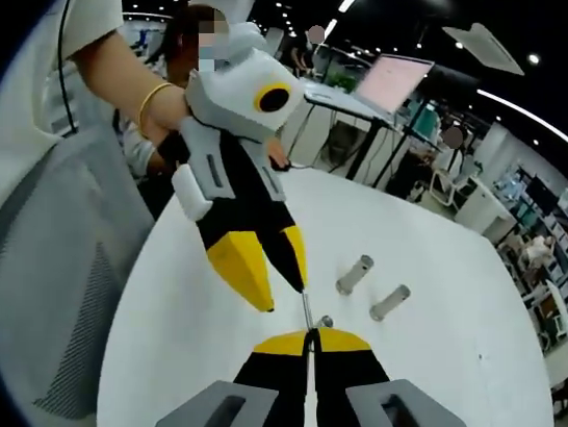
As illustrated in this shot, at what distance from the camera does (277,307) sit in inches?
9.42

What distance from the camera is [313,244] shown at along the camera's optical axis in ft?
1.111

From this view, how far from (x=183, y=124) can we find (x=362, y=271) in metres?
0.240

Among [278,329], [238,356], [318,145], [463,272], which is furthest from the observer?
[318,145]

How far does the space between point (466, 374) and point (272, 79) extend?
0.472 metres

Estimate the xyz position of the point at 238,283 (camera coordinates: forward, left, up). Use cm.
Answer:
(10.8, 2.4, -3.6)

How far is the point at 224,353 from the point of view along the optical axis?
7.13 inches

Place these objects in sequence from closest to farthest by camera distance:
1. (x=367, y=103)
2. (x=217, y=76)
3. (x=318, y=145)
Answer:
1. (x=217, y=76)
2. (x=367, y=103)
3. (x=318, y=145)

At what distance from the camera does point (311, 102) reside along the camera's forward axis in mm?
499

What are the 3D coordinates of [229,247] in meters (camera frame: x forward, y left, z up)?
(0.104, 0.027, -0.016)

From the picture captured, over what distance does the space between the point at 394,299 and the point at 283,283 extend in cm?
14.2

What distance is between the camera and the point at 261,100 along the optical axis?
12.0 centimetres

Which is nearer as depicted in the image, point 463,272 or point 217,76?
point 217,76

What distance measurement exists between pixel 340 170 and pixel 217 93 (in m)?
2.145

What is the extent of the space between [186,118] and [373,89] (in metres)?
0.728

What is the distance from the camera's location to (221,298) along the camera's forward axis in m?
0.228

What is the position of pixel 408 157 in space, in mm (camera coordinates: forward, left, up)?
(1927, -1231, 589)

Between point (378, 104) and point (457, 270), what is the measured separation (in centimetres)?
52.7

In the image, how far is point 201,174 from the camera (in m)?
0.108

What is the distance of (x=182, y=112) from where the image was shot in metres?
0.127

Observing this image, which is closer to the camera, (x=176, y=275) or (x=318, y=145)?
(x=176, y=275)

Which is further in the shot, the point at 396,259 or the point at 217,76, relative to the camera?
the point at 396,259

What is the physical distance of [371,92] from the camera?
63.4 cm
